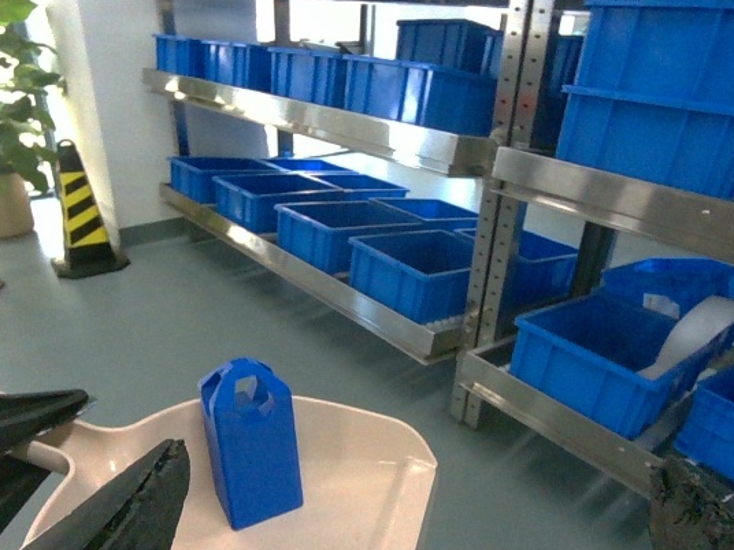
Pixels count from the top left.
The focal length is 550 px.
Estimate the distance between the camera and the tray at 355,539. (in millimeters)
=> 299 mm or so.
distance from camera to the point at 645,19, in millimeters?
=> Depth: 991 mm.
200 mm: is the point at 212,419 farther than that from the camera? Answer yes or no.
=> Yes
